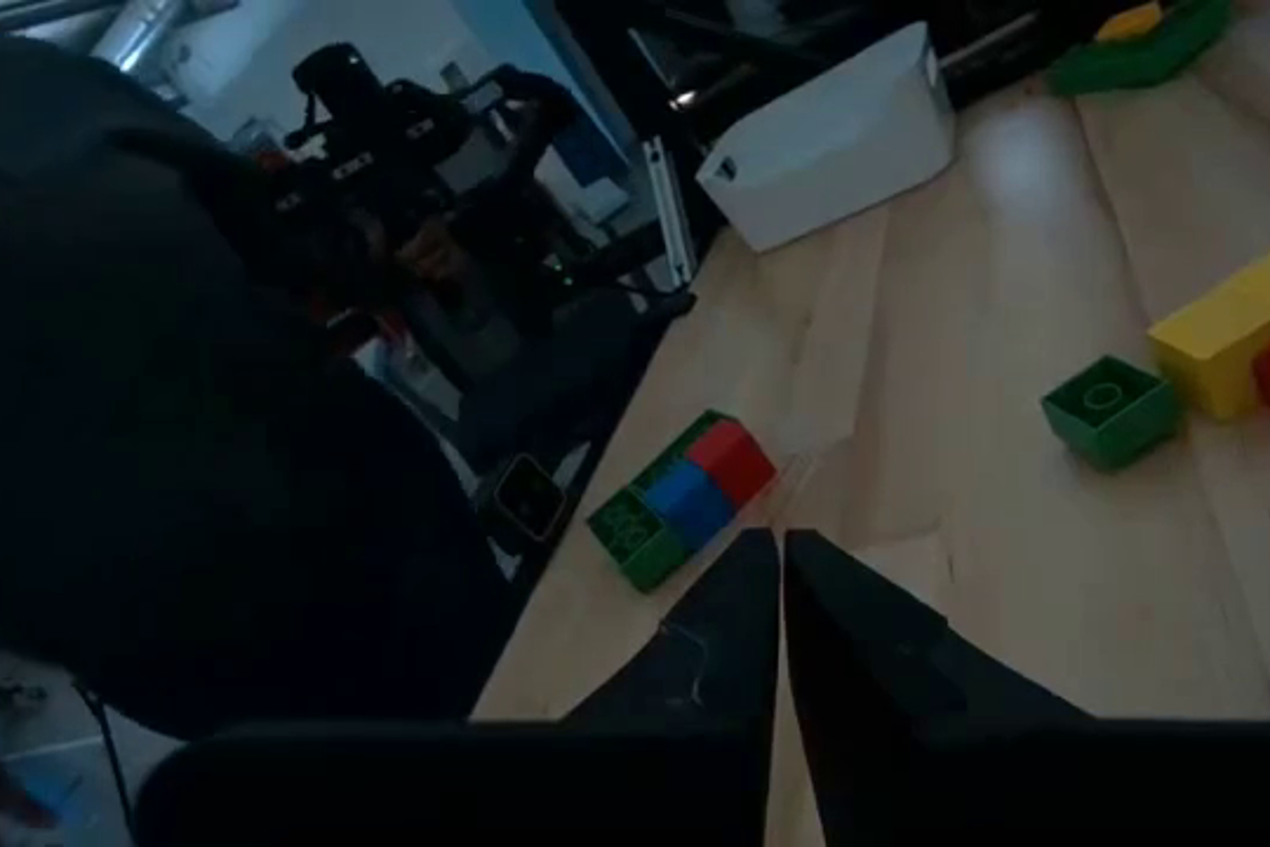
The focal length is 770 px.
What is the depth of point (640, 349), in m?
0.65
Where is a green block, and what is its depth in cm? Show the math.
Pixel: (1113, 410)
Endpoints: (1086, 368), (1142, 453)
Span in pixels = sqrt((1142 - 1086)**2 + (453 - 368)**2) = 102 px
Real span ~ 3.7 cm
Distance from the camera = focal length * real span / span in pixels = 770 * 3.7 / 102 = 27.9 cm
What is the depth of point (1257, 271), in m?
0.27
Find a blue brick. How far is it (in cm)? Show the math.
Pixel: (685, 497)
Endpoints: (665, 476), (716, 531)
Span in pixels = sqrt((716 - 665)**2 + (531 - 476)**2) = 75 px
Real span ~ 3.8 cm
Distance from the camera = focal length * real span / span in pixels = 770 * 3.8 / 75 = 39.0 cm
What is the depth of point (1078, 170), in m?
0.46
